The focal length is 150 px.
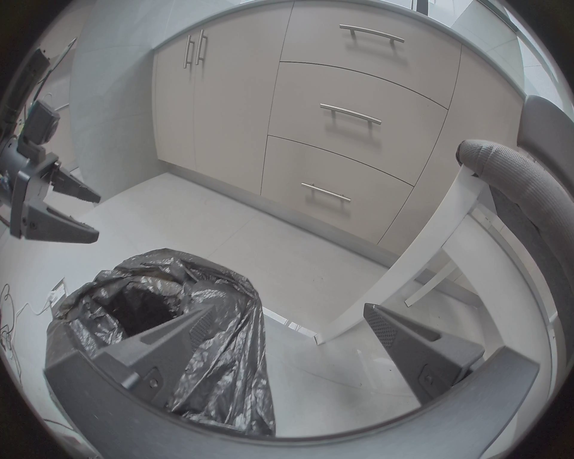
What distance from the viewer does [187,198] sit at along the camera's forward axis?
2.172 feet

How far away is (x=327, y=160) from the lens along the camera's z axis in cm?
40.8

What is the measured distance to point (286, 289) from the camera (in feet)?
1.41

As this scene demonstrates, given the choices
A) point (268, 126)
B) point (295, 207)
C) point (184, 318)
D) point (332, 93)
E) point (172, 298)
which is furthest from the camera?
point (295, 207)

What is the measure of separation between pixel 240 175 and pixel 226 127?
18.8cm

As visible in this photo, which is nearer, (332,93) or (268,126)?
(332,93)

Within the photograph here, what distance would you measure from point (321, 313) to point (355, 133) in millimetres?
484

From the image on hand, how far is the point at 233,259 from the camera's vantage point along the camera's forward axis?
469 millimetres

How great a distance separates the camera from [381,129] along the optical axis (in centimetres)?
30.4

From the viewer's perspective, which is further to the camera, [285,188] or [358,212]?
[285,188]

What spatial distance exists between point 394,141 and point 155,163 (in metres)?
1.19

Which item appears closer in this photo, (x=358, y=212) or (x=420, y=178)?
(x=420, y=178)

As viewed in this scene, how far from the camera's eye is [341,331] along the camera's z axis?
0.827 ft

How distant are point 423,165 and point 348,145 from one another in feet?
0.67

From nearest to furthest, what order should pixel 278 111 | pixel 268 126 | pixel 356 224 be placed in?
pixel 278 111 < pixel 268 126 < pixel 356 224

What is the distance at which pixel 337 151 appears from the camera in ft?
1.26

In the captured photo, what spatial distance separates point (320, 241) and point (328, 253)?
0.214 feet

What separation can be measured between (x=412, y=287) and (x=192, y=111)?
3.767 ft

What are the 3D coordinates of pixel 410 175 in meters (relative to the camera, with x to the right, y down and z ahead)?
(0.324, -0.142, 0.329)

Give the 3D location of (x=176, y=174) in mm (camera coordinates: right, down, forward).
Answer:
(-713, -356, 832)

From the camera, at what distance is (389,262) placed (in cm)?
55.1

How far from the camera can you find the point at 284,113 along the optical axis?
377 mm

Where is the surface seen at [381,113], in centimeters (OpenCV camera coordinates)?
(22.5, -28.1, 28.2)
